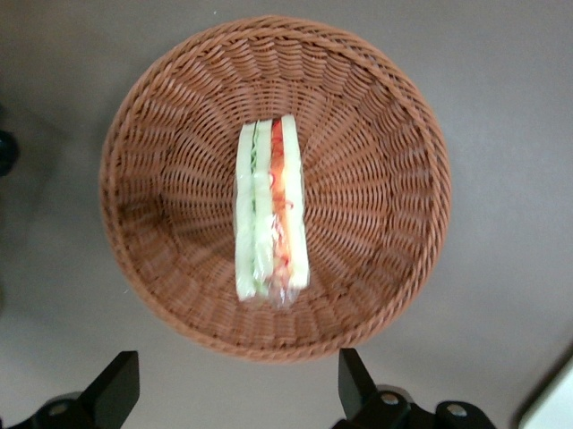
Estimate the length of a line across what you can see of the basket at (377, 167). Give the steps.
Physical span ≈ 28.9 cm
Opposite edges: (100, 189), (449, 189)
Span in the image = 449 - 100 = 349 px
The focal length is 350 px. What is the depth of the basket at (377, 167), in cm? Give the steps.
Distance from the camera = focal length · physical span / span in the image = 350 · 28.9 / 349 = 29.0 cm
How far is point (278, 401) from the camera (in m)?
0.40
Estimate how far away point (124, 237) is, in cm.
30.3
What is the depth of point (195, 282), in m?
0.34
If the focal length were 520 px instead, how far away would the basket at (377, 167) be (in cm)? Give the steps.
Distance from the camera = focal length · physical span / span in the image = 520 · 28.9 / 349 = 43.1 cm
